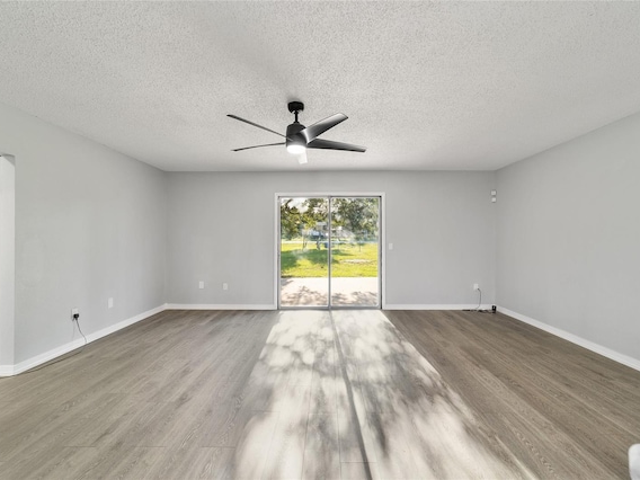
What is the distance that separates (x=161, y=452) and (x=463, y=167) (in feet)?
17.5

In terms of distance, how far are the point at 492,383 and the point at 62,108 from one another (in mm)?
4736

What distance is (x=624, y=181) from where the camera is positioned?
294cm

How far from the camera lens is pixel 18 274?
2847 mm

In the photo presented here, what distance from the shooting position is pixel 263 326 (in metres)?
4.28

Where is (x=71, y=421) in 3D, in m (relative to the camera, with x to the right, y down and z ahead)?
(-1.73, 1.27, 2.05)

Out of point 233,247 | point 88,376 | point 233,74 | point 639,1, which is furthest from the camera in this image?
point 233,247

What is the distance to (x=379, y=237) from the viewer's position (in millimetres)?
5329

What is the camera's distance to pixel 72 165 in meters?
3.46

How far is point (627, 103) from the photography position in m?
2.60

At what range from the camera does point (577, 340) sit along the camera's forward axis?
3450 millimetres

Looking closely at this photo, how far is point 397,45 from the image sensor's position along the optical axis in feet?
6.13

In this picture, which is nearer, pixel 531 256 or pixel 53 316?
pixel 53 316

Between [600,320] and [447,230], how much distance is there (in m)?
2.45

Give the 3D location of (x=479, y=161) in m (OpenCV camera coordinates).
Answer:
(2.58, -1.26, 4.60)

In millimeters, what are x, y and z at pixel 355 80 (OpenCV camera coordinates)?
(284, -1259, 2274)

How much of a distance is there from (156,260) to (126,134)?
2.31 m

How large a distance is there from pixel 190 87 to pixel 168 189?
3.44m

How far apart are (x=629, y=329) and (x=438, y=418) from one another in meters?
2.48

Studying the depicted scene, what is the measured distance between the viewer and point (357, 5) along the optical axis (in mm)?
1559

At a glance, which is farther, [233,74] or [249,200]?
[249,200]

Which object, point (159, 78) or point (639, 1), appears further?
point (159, 78)

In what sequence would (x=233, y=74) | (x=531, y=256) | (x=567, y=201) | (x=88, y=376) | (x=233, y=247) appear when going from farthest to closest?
1. (x=233, y=247)
2. (x=531, y=256)
3. (x=567, y=201)
4. (x=88, y=376)
5. (x=233, y=74)
